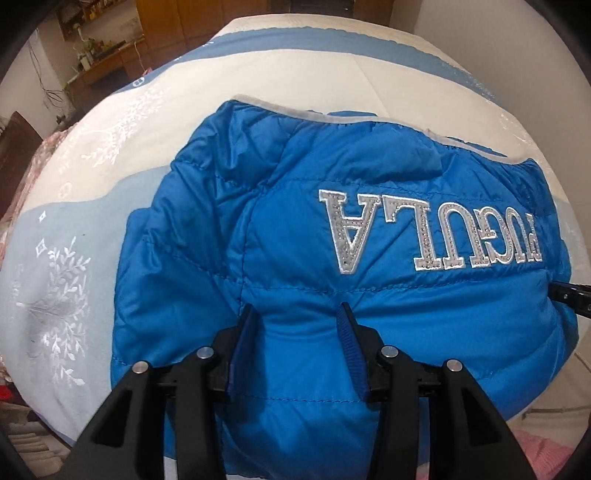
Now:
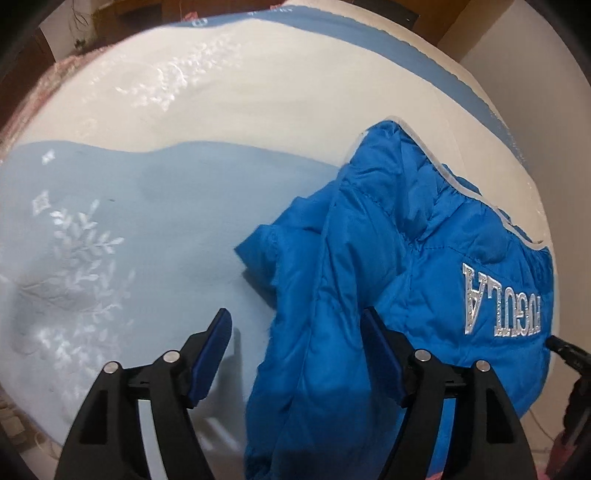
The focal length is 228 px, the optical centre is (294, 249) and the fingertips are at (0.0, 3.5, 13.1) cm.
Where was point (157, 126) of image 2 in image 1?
[109, 175]
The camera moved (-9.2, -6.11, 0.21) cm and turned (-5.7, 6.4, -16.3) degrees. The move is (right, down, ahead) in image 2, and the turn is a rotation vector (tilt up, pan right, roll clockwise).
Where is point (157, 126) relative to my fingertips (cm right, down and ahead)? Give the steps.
Match in image 1: (109, 175)
Lens distortion: too large to triangulate
Estimated depth ≈ 16.5 cm
Right of the camera ≈ -13.1 cm
Down from the camera ≈ -11.8 cm
Offset = (right, down, depth) − fingertips = (-13.1, -11.8, 16.5) − (0.0, 3.5, 13.1) = (-13.1, -15.3, 3.4) cm
Would closing now pinch that exact spot? no
